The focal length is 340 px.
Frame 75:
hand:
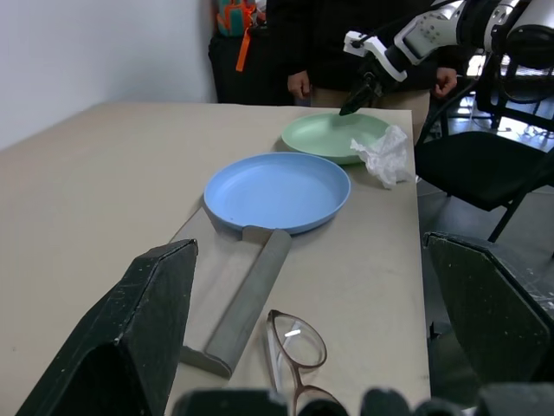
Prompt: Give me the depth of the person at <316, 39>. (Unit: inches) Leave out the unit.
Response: 34.1

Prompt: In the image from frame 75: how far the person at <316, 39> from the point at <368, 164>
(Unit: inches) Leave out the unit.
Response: 22.2

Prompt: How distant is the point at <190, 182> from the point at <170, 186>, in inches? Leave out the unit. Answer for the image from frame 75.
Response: 1.1

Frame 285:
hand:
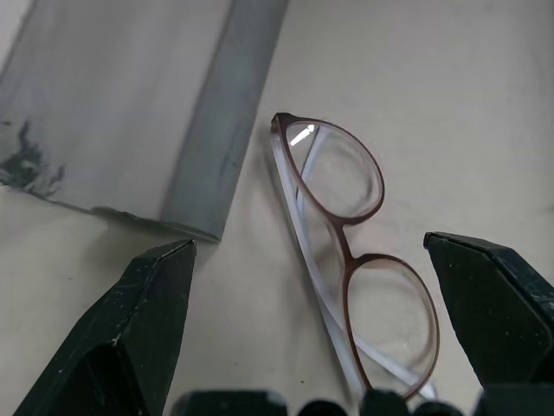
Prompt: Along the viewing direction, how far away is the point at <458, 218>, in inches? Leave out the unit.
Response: 5.9

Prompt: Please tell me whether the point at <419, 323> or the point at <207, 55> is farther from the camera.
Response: point at <207, 55>

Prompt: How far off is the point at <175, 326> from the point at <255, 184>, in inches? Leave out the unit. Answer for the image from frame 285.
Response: 3.5

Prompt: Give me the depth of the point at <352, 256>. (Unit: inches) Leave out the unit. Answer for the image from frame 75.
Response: 13.8

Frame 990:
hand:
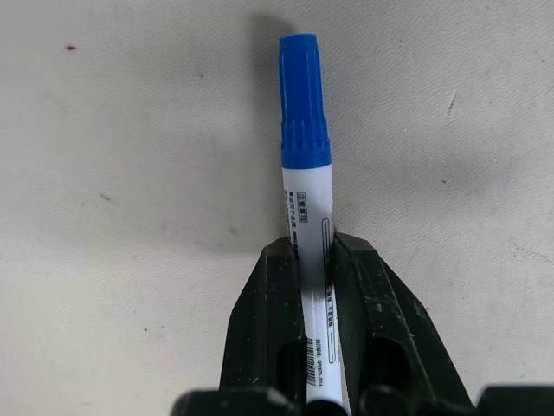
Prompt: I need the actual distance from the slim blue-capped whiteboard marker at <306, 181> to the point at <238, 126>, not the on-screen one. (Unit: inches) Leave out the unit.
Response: 1.1

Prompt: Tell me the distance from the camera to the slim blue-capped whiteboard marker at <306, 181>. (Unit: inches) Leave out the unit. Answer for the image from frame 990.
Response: 3.4

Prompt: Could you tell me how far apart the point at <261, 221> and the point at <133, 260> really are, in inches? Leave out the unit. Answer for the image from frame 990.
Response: 1.9

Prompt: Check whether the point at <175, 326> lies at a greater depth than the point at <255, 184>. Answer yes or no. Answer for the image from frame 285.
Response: no

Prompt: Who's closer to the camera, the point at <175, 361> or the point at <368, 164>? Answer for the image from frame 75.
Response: point at <175, 361>

